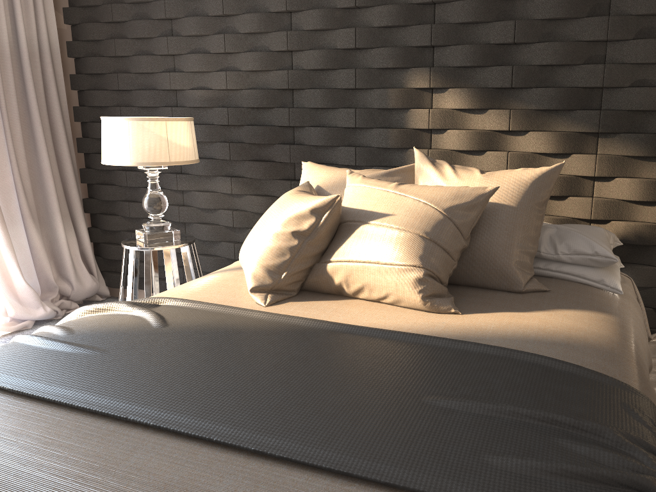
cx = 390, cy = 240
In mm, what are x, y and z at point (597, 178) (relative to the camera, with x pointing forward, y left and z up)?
(2624, -966, 289)

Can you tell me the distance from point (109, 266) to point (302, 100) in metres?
1.87

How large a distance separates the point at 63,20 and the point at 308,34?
183 cm

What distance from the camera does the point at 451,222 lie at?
196 cm

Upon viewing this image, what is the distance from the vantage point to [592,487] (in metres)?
1.02

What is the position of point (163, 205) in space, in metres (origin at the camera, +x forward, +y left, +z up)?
(2.91, 1.17, 0.18)

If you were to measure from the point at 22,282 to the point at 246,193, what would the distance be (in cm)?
138

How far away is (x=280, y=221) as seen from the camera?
2.00 meters

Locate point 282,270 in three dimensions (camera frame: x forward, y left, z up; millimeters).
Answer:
(1970, 375, -106)

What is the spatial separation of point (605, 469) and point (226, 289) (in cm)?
148

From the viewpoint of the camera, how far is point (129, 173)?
3.57 metres

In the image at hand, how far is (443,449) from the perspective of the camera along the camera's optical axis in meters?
1.10

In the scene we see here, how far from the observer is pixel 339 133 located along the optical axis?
302cm

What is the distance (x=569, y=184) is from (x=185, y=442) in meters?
2.07

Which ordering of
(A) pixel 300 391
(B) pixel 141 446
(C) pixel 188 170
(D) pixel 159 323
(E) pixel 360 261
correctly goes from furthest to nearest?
(C) pixel 188 170 → (E) pixel 360 261 → (D) pixel 159 323 → (A) pixel 300 391 → (B) pixel 141 446

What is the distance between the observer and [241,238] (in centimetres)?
341

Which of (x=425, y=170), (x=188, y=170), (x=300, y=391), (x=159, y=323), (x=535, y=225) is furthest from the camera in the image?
(x=188, y=170)

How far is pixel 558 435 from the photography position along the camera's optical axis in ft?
3.81

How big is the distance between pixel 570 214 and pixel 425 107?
2.91ft

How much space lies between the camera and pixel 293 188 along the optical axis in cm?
316

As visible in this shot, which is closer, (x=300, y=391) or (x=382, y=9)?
(x=300, y=391)

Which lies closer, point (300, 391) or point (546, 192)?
point (300, 391)

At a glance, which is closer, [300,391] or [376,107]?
[300,391]
